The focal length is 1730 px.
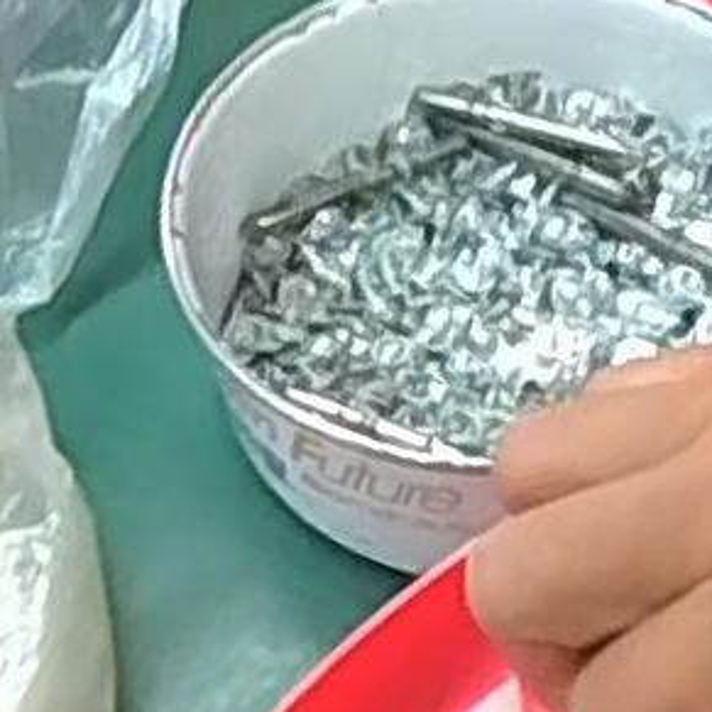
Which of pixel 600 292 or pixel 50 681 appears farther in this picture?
pixel 600 292

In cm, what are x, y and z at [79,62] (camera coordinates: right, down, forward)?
(-6.8, -7.3, 44.0)

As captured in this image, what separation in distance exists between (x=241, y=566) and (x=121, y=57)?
0.130 metres

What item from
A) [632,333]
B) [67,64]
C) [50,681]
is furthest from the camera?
[67,64]

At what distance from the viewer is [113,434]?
420 millimetres

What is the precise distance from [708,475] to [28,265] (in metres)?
0.224

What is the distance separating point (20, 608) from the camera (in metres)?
0.337

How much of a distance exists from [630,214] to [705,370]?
0.132 meters

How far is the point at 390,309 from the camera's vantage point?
41.2 cm

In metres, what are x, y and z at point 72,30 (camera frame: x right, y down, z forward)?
(-0.069, -0.080, 0.438)

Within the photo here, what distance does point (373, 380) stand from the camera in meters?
0.398

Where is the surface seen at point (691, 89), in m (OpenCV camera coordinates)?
(0.081, -0.065, 0.416)

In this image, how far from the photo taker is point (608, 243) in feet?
1.346

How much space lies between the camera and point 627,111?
42.5 centimetres

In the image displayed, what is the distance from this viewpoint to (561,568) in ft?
0.859

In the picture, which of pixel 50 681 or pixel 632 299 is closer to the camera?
pixel 50 681

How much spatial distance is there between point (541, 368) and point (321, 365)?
0.166ft

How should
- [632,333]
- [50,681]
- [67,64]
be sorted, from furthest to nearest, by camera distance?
1. [67,64]
2. [632,333]
3. [50,681]

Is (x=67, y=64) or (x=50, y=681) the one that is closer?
(x=50, y=681)

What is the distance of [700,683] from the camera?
0.796 feet

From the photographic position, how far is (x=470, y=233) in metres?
0.423

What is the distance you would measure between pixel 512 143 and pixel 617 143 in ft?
0.085

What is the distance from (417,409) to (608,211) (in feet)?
0.221
